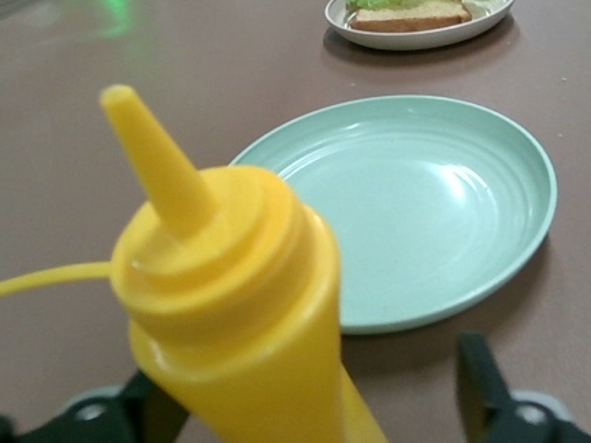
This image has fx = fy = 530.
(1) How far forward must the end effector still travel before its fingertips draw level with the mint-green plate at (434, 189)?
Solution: Around 16.2 cm to go.
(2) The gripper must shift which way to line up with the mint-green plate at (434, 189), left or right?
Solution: I'm going with right.
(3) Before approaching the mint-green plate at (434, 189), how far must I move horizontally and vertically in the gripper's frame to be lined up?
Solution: Go 5.4 cm to the right and 2.1 cm up.
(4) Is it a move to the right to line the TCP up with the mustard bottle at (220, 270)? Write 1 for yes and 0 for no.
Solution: 0
